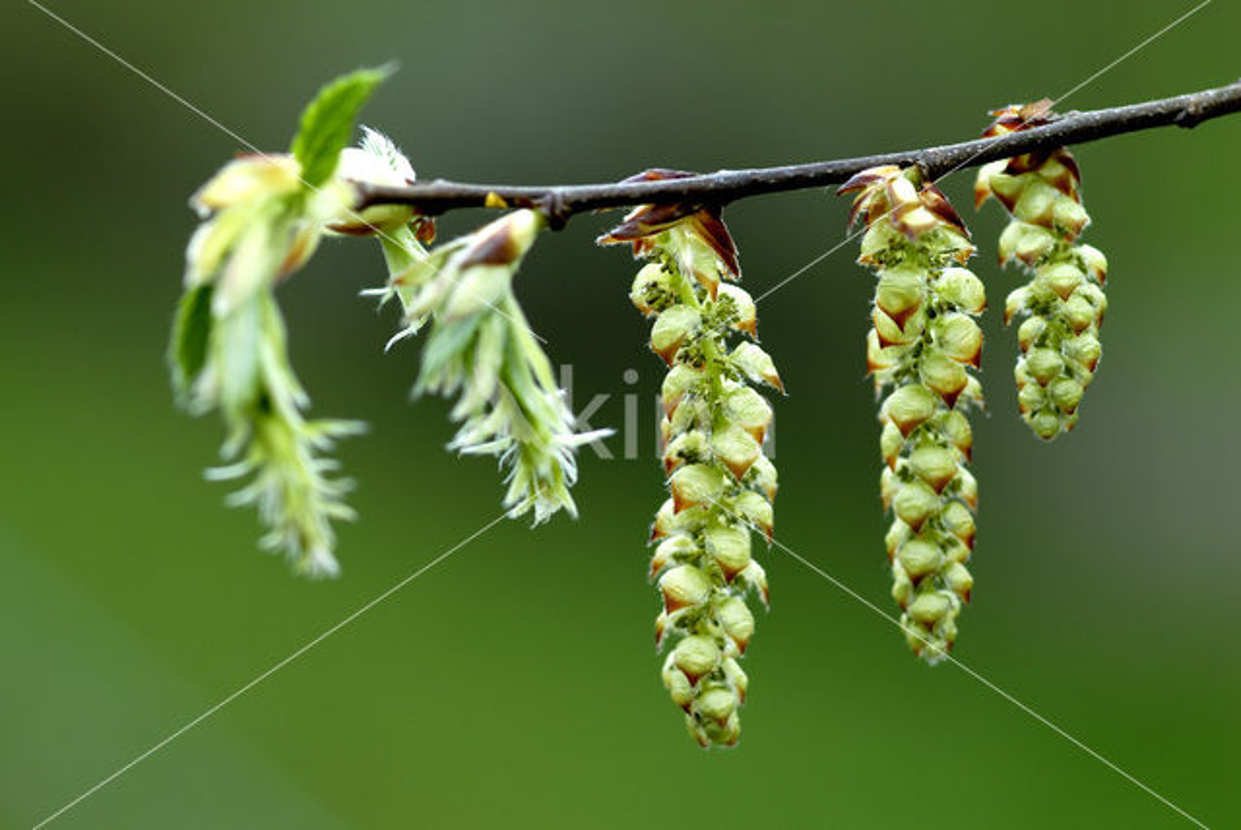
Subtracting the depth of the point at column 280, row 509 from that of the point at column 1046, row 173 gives 3.0 centimeters.
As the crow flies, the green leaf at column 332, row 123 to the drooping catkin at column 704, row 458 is 3.8 centimeters.
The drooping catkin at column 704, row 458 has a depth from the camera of 13.1 centimeters.
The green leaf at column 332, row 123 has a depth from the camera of 11.8 centimeters.
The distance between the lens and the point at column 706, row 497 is 13.1 centimeters.
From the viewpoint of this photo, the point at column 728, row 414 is 13.2 centimeters away.
